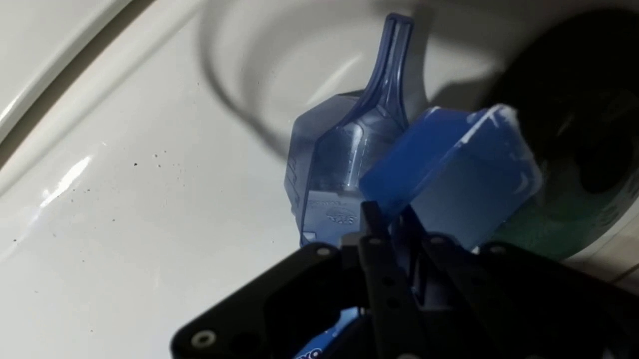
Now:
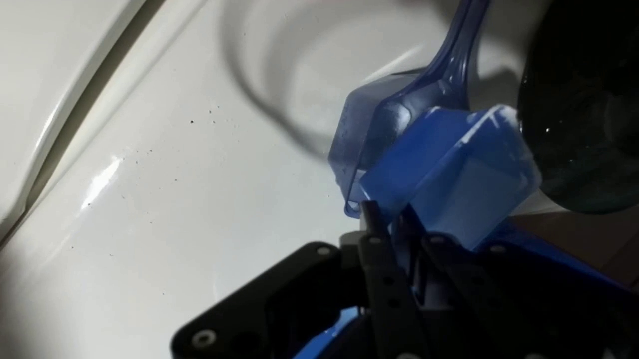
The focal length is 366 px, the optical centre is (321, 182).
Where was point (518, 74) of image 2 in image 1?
hidden
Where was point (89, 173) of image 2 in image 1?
[17, 208]
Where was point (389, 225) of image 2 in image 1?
on the gripper
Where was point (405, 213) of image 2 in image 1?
on the gripper
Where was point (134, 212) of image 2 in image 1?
[65, 249]
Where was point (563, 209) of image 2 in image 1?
hidden
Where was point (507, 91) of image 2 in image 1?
hidden
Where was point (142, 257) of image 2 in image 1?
[70, 293]
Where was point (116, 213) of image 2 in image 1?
[44, 249]
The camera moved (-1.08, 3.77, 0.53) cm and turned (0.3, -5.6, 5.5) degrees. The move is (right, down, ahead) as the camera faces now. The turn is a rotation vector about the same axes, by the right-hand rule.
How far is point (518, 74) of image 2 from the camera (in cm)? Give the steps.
In image 1: hidden, so can't triangulate
Depth ≈ 28.2 cm
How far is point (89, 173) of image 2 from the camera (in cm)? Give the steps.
In image 1: (17, 208)
Lens distortion: small
Corrected for the turn = (17, 208) rotated by (-0.3, 5.6, -5.5) degrees = (76, 233)
Shift in y = 233 - 173 = 60 px
Pixels from centre = 233 - 182 = 51 px
Depth = (focal length * move down - pixels from centre * move ahead) / shift = (366 * 3.77 - 51 * 0.53) / 60 = (1379.82 - 27.03) / 60 = 1352.79 / 60 = 22.5 cm
